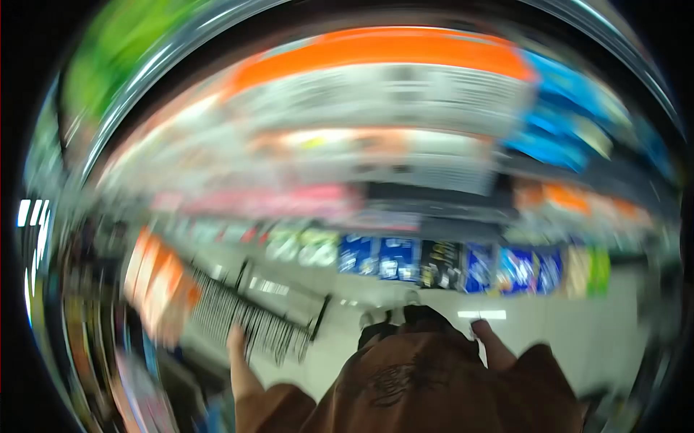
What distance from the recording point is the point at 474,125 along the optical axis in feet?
0.578

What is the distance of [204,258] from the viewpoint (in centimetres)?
153.2

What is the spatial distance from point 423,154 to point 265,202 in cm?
43.6

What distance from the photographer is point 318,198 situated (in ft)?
1.623

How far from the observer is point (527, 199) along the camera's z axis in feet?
1.490

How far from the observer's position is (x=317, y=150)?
26.7 centimetres

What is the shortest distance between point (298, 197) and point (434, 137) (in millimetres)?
357

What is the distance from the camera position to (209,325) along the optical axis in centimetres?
84.0

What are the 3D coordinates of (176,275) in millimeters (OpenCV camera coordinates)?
(-694, 162, 622)

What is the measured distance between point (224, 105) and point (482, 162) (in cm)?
30.4

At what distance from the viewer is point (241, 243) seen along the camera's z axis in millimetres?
1589

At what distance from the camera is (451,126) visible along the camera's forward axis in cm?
19.0

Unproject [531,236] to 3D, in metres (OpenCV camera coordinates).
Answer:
(0.666, 0.013, 0.663)

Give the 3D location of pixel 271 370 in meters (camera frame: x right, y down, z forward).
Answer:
(-0.381, 0.604, 0.781)

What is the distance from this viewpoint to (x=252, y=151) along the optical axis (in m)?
0.269
